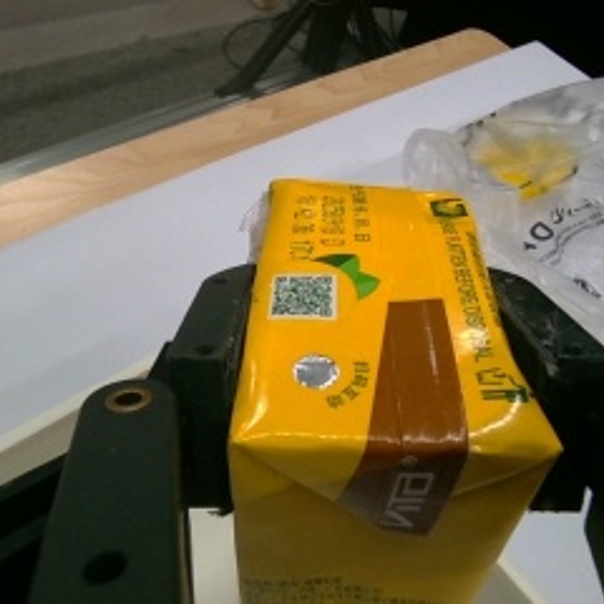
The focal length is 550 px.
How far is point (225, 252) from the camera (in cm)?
33.4
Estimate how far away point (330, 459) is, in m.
0.066
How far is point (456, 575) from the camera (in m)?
0.084
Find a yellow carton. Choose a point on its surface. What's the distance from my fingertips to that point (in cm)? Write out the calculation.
Where the fingertips would meet: at (355, 312), depth ≈ 11.2 cm
Yellow carton: at (393, 446), depth ≈ 6.6 cm
Forward = object depth - fingertip depth = 6.6 - 11.2 = -4.6 cm
Right of the fingertips ≈ 0.1 cm
Down from the fingertips ≈ 1.5 cm
Total distance = sqrt(forward^2 + right^2 + down^2) = sqrt((-4.6)^2 + 0.1^2 + 1.5^2) = 4.8 cm
